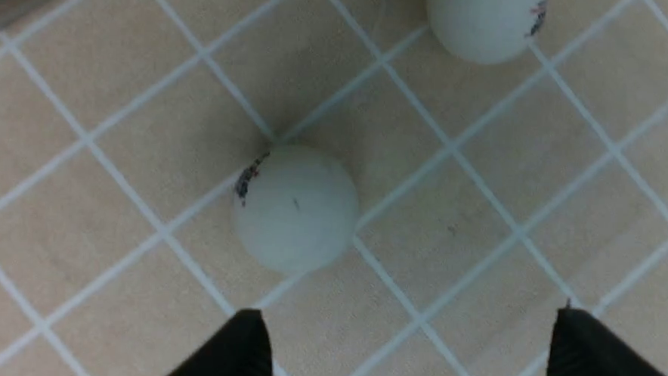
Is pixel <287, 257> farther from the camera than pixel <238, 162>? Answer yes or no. no
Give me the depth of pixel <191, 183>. about 9.2 in
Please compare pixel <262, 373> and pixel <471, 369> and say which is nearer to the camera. pixel <262, 373>
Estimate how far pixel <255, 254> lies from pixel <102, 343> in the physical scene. about 2.4 in
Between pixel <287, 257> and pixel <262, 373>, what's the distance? about 3.7 in
